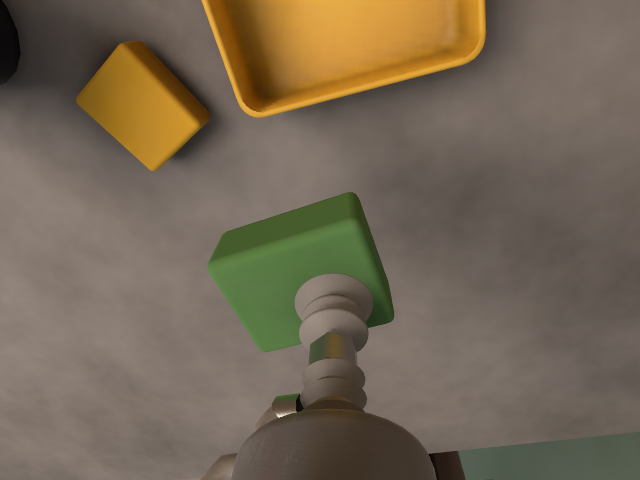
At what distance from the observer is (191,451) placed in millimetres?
393

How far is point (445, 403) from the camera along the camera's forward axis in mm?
337

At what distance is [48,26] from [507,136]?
0.248 meters

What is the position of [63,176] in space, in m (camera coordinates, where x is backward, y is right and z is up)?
(-0.233, -0.159, 0.039)

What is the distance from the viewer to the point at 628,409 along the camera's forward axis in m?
0.332

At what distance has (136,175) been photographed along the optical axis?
23.0cm

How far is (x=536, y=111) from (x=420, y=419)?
0.920 ft

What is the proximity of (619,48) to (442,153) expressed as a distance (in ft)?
0.311

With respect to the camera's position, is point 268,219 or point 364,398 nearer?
point 364,398

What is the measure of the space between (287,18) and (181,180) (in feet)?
0.364

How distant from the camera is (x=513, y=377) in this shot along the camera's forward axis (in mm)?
315

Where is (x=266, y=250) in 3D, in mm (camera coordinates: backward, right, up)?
(-110, -16, -3)

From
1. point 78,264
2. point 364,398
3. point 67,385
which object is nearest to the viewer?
point 364,398

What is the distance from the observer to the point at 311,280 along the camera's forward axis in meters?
0.114

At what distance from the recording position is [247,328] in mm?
127

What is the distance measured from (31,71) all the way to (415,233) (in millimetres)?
237

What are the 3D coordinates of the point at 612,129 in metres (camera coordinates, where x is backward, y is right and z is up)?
(-0.206, 0.161, 0.061)

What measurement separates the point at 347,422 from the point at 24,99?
0.248 meters

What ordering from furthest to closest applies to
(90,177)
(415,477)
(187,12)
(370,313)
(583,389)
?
(583,389), (90,177), (187,12), (370,313), (415,477)

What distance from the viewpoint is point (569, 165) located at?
21.8 centimetres

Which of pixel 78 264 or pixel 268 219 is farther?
pixel 78 264

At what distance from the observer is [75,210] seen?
0.804 ft

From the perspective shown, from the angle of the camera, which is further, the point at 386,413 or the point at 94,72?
the point at 386,413
